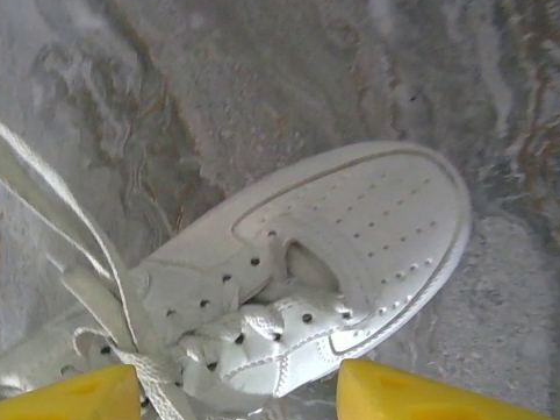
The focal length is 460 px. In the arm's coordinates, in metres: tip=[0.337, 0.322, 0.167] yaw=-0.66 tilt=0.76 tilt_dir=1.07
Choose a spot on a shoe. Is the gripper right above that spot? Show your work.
Shoe: pixel (360, 235)
Where the gripper would land: (271, 371)
Error right in the picture: about 0.037 m
Error up in the picture: about 0.050 m
Picture right, in the arm's axes = (cos(yaw), sin(yaw)) = (cos(-0.66), sin(-0.66)) = (0.790, -0.613)
Picture up, in the arm's axes = (-sin(yaw), cos(yaw)) = (0.613, 0.790)
Move = error right * picture right + error up * picture up = 0.037 * (0.790, -0.613) + 0.050 * (0.613, 0.790) = (0.060, 0.017) m
Goal = tip + move = (0.337, 0.322) + (0.060, 0.017) = (0.397, 0.339) m
Length of the move = sqrt(0.060^2 + 0.017^2) = 0.062 m
Lined up (within 0.02 m)? 0.062 >= 0.02, so no
